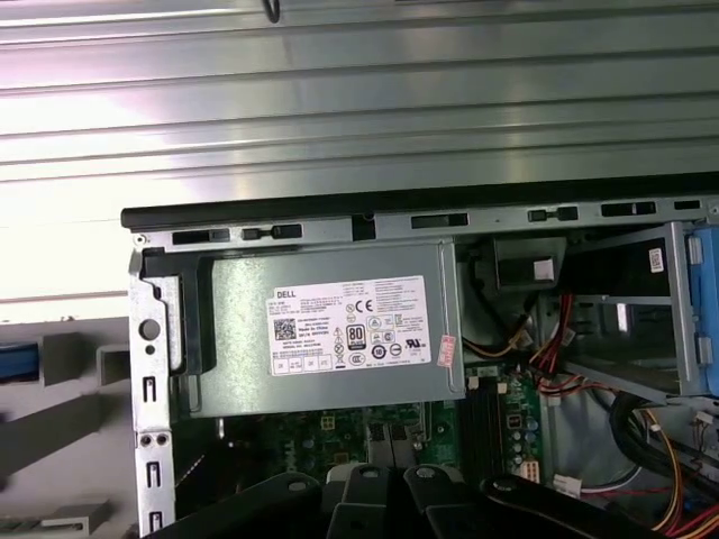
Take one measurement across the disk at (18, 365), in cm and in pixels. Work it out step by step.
Physical size ~ 2.5 cm
Edges: (17, 345), (20, 381)
Size in pixels = sqrt((20 - 17)**2 + (381 - 345)**2) = 36 px
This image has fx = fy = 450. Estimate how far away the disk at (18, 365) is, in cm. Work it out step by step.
Depth = focal length * physical size / size in pixels = 450 * 2.5 / 36 = 31.2 cm
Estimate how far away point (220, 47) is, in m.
0.385
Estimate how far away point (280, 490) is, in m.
0.100
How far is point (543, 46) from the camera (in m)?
0.389
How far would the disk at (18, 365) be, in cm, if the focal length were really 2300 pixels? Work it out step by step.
Depth = focal length * physical size / size in pixels = 2300 * 2.5 / 36 = 159.7 cm
